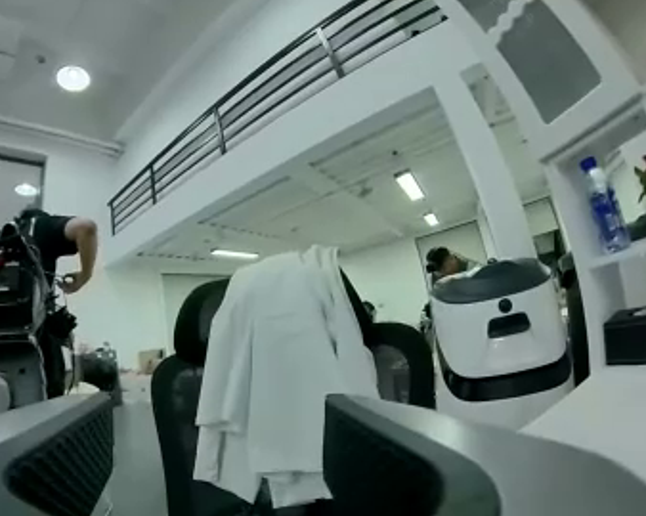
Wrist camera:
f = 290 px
Prompt: Which is the more faraway one, the white garment at (268, 371) or the person at (60, 243)?
Response: the person

Prompt: Which is the more faraway one, pixel (174, 67) or pixel (102, 14)?
Response: pixel (174, 67)

Prompt: Which is the more faraway one, pixel (150, 148) or pixel (188, 404)?
Response: pixel (150, 148)

Prompt: Which is the more faraway one, pixel (134, 148) or pixel (343, 23)?
Response: pixel (134, 148)

